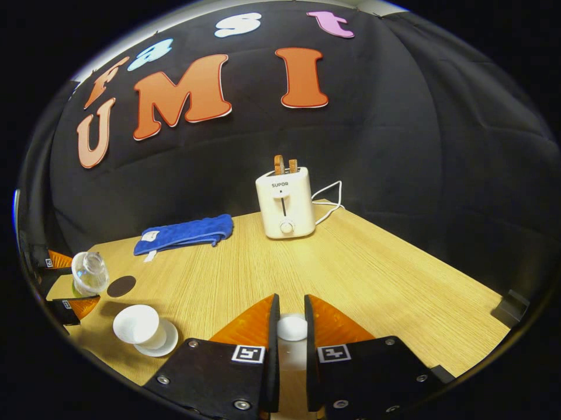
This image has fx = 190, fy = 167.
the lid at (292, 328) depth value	3.9 in.
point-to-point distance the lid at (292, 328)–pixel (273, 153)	23.6 in.
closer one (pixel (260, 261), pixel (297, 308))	Pixel (297, 308).
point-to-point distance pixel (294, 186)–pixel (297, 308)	10.9 in.
